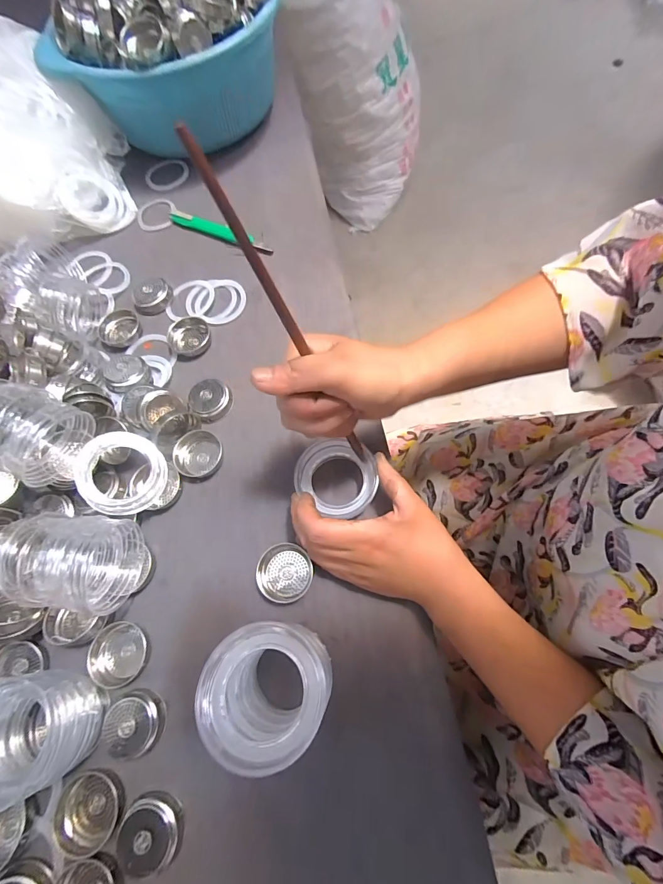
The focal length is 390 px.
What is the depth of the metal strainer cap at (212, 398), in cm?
37.9
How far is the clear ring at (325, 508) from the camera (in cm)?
32.9
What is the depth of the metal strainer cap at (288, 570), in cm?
31.4
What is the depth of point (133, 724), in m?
0.277
